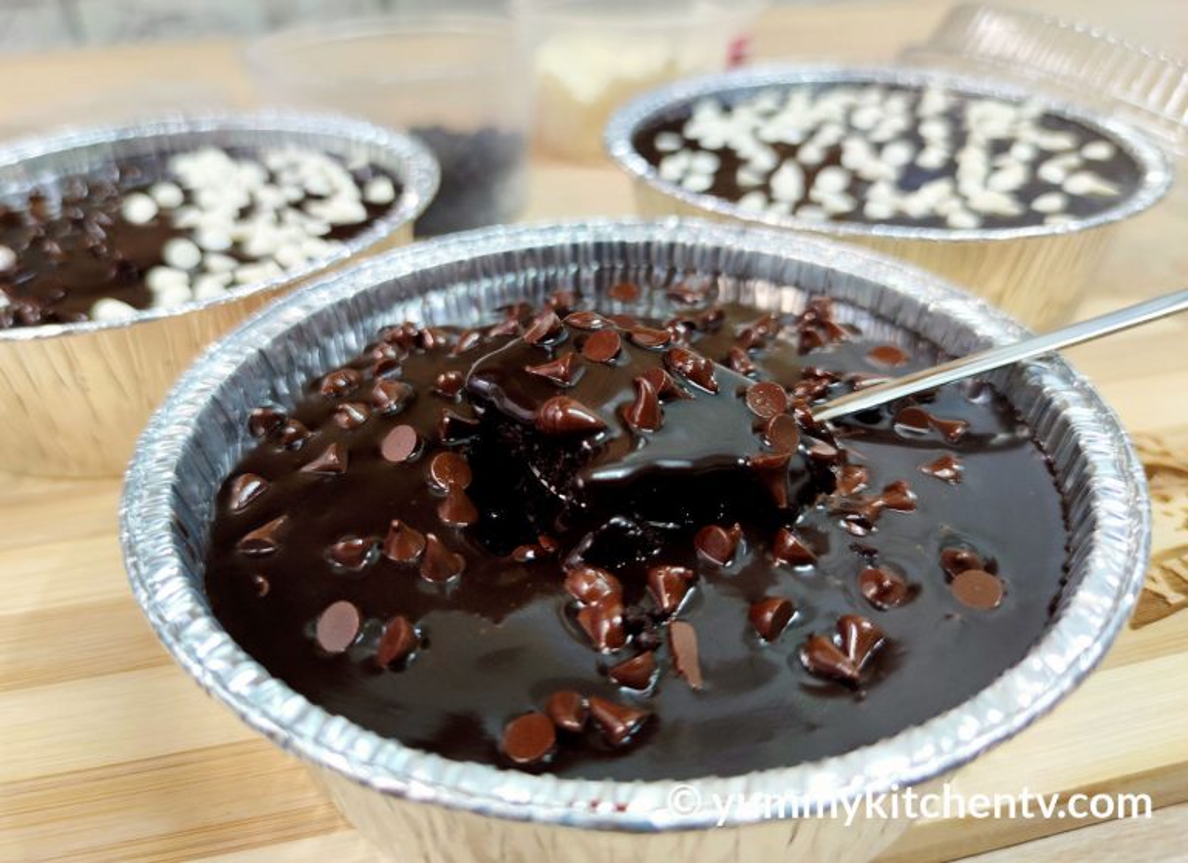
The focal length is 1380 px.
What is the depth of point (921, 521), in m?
0.22
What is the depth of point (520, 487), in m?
0.22
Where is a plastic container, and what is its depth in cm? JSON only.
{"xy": [419, 98], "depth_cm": 35.1}
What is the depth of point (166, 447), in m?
0.22
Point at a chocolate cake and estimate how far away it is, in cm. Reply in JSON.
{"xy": [633, 538], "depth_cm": 21.5}
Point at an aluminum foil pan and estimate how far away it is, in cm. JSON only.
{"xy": [950, 252], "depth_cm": 29.4}
